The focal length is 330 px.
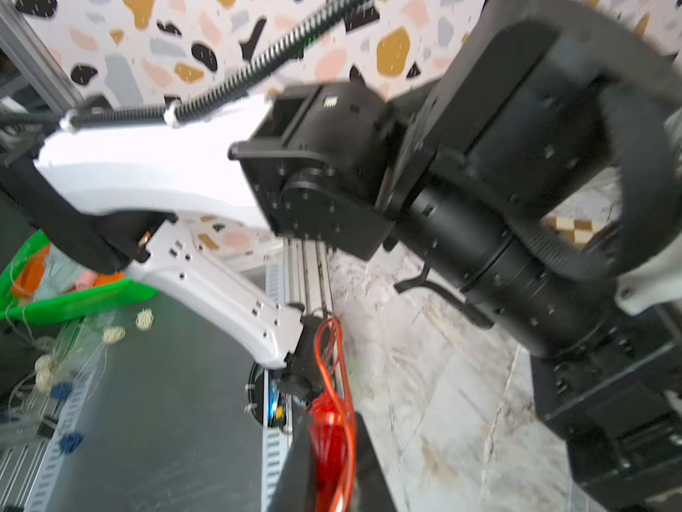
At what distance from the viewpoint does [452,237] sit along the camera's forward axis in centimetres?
16.5

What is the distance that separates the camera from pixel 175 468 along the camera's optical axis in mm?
493

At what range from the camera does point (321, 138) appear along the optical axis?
0.15 metres

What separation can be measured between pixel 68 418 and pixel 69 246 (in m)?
0.47

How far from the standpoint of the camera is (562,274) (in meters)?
0.15

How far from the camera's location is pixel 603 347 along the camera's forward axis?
154mm

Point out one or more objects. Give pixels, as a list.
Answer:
- string lights [329, 440]

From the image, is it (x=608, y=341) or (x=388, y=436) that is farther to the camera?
(x=388, y=436)

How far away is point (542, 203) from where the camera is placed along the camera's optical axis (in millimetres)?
136

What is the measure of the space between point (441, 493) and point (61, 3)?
0.74 m

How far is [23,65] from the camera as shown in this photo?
41.4cm

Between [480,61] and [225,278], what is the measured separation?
12.34 inches

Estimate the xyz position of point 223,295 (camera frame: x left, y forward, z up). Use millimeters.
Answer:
(127, 355, -39)

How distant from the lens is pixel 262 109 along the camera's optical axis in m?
0.18

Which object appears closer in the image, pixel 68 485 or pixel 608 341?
pixel 608 341

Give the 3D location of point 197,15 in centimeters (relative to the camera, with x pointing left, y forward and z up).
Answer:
(19.7, 43.6, 30.7)

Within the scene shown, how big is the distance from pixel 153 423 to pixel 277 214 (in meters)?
0.53
